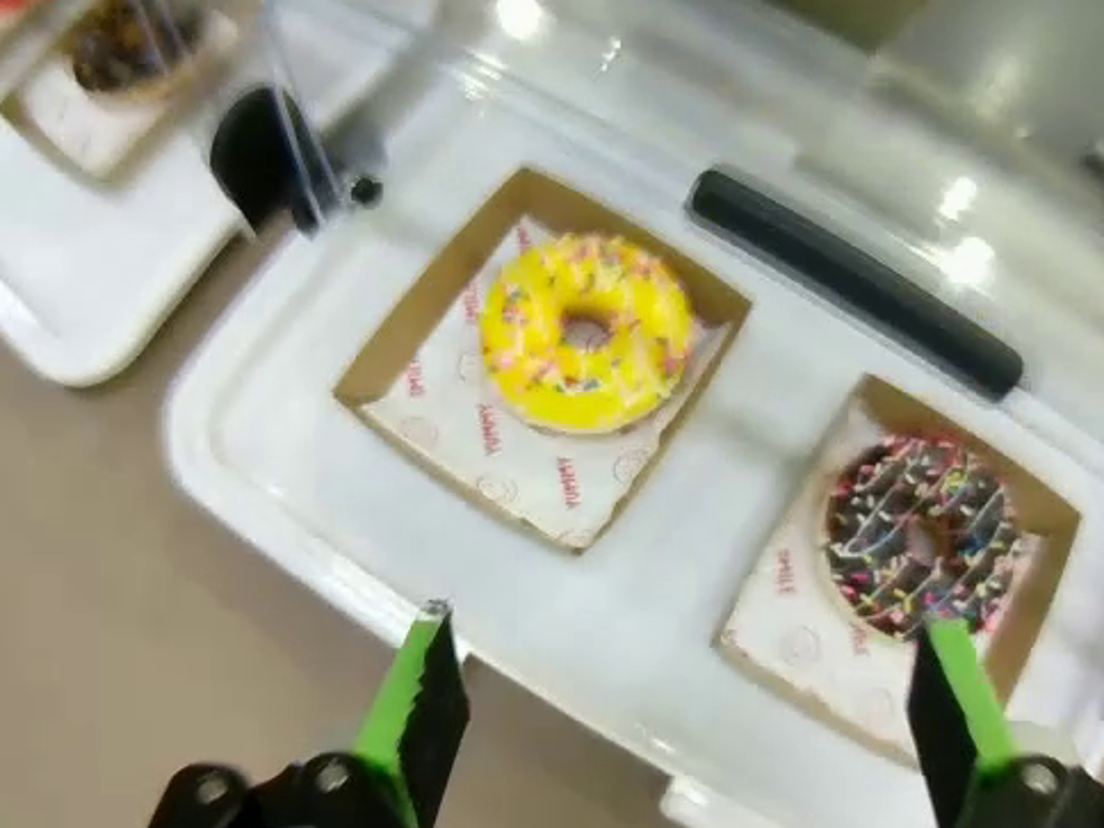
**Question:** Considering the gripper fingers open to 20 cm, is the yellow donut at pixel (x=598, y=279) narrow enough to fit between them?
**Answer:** yes

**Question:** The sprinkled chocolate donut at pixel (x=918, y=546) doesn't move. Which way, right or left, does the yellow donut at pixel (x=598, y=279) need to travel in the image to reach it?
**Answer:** right

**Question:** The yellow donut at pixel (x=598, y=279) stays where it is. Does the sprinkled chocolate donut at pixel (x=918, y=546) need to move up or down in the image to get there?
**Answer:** up

